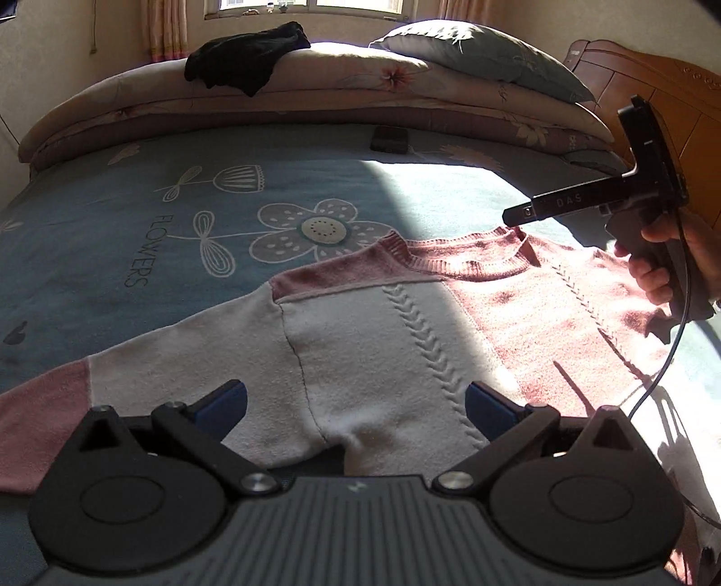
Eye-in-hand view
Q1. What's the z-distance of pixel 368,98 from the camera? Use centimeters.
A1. Depth: 71.4 cm.

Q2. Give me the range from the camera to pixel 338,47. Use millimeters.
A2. The depth is 684 mm.

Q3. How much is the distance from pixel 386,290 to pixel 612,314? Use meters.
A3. They're about 0.306 m apart.

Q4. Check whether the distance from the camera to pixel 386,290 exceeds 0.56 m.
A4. no

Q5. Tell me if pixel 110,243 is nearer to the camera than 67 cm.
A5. yes

